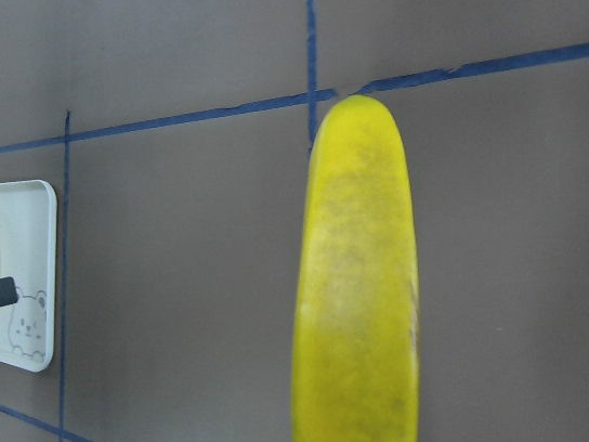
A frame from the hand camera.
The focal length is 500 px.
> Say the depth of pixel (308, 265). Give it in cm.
roughly 13.4 cm
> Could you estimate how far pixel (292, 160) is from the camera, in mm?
roughly 478 mm
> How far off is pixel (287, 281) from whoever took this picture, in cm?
roughly 48.0 cm
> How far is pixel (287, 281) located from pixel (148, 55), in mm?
roughly 329 mm
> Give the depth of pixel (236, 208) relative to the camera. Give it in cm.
roughly 51.7 cm
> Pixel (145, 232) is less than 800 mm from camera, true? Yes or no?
yes
